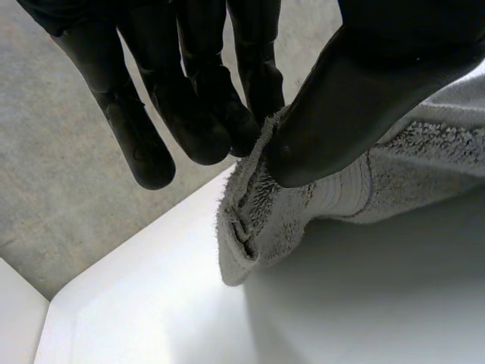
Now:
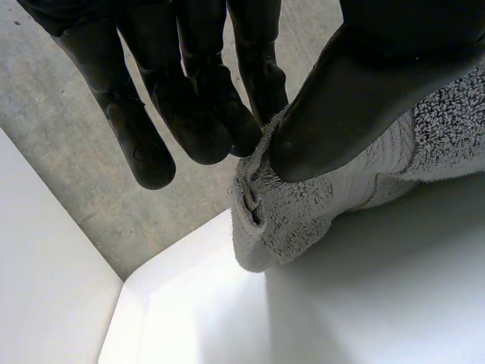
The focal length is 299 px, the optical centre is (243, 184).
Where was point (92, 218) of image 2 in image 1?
[12, 244]
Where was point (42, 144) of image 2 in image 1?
out of view
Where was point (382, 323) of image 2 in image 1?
[246, 318]
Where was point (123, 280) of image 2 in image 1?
[48, 300]
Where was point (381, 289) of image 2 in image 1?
[250, 294]
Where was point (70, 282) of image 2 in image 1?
out of view
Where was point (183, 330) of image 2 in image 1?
[110, 340]
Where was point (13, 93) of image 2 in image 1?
out of view
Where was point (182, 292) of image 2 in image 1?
[108, 307]
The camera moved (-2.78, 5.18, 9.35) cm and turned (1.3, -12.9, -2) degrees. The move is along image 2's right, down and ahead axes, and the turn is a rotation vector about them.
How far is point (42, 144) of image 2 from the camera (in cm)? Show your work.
Same point in image 1: out of view, so can't triangulate
Depth ≈ 52.7 cm
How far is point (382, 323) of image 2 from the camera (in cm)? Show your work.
Same point in image 1: (246, 318)
Lens distortion: small
Without the rotation = (246, 318) rotated by (-1.3, 12.9, 2) degrees = (310, 331)
Disparity in x = 310 − 382 = -72 px
Pixels from centre = 310 − 243 = 67 px
Depth = (focal length × move right − pixels from centre × move ahead) / disparity = (299 × (-2.78) − 67 × 9.35) / (-72) = (-831.22 − 626.45) / (-72) = -1457.67 / (-72) = 20.2 cm
